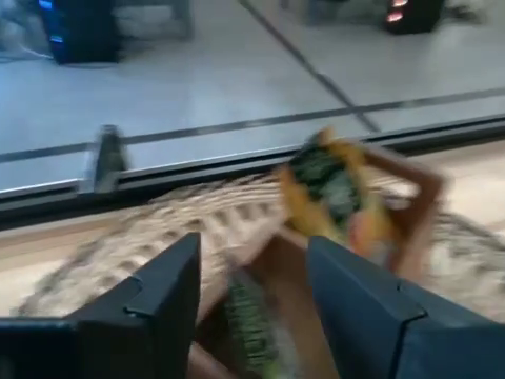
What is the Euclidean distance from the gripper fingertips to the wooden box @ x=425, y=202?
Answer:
about 5.7 in
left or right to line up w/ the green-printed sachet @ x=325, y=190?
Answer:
right
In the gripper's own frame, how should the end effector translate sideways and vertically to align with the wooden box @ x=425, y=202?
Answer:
4.2 in right / 0.8 in down
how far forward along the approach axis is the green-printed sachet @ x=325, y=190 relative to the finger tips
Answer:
about 3.3 in
